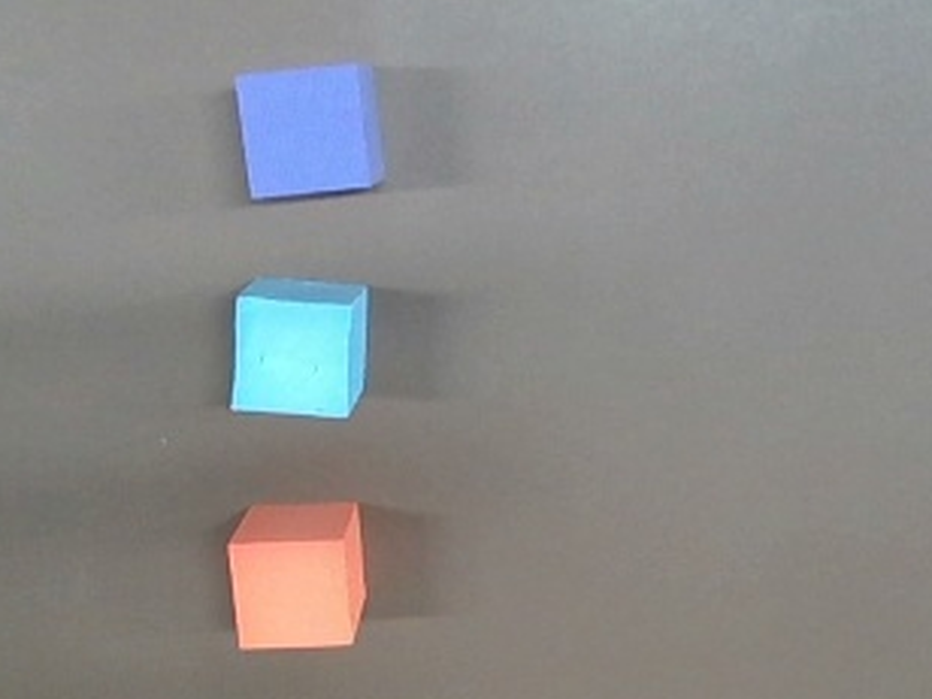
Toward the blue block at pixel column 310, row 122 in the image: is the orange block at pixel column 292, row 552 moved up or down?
Up.
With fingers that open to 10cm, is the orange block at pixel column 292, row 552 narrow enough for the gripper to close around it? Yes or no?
Yes.
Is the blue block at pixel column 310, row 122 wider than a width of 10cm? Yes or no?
No.
